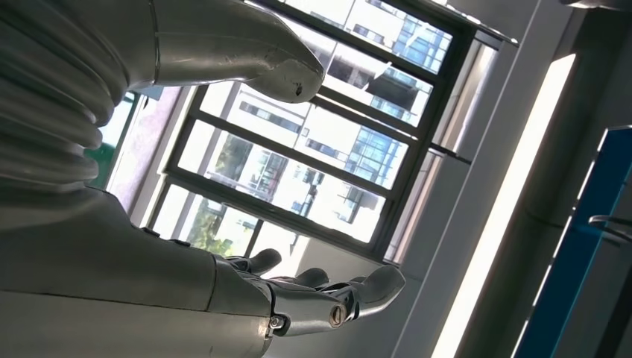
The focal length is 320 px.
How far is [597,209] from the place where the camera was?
127.0cm

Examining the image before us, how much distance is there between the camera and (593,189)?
126.9 cm

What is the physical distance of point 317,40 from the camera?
2.091 m

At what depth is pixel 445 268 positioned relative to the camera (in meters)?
1.935

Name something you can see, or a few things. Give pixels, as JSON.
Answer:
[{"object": "pale wall", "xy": [477, 186]}]

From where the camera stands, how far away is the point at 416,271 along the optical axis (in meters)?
2.014

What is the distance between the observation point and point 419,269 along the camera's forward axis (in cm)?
201.4

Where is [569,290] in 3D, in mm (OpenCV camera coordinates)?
(1024, 431, 1277)

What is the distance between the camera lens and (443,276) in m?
1.934

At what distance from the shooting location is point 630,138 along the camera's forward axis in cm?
125.8
